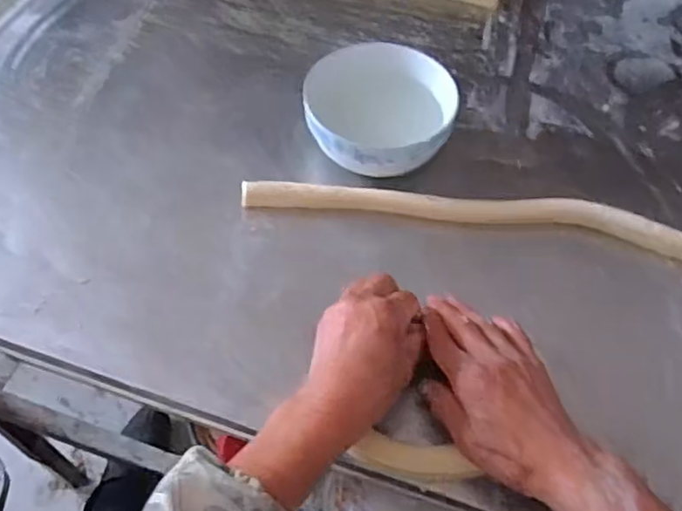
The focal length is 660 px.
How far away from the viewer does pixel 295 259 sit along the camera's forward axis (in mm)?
603

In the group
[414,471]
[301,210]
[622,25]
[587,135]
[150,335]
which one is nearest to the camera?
[414,471]

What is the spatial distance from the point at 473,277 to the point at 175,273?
0.268 meters

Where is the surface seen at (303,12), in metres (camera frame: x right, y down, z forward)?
(-0.049, -0.316, 0.840)

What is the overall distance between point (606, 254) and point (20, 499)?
114.6cm

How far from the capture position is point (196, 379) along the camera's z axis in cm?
53.9

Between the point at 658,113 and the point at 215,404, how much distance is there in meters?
0.562

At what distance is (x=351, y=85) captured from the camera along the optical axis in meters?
0.648

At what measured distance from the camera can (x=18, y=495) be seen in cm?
123.9

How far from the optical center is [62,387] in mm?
1367

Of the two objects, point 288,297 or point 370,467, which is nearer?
point 370,467

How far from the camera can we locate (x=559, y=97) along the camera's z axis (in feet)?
2.438

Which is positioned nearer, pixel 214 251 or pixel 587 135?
pixel 214 251

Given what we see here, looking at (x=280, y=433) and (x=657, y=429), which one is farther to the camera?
(x=657, y=429)

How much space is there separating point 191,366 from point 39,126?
346 millimetres

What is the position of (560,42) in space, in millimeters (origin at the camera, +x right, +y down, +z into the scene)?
(266, -260, 796)

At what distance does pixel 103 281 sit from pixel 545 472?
0.403m

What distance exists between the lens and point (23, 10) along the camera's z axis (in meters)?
0.851

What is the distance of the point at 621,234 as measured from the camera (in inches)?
23.96

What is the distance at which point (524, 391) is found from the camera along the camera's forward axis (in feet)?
1.545

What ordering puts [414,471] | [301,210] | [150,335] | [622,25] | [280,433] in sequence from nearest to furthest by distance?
[280,433], [414,471], [150,335], [301,210], [622,25]

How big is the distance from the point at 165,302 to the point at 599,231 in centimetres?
40.1

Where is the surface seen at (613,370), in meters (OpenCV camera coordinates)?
(0.221, 0.092, 0.548)
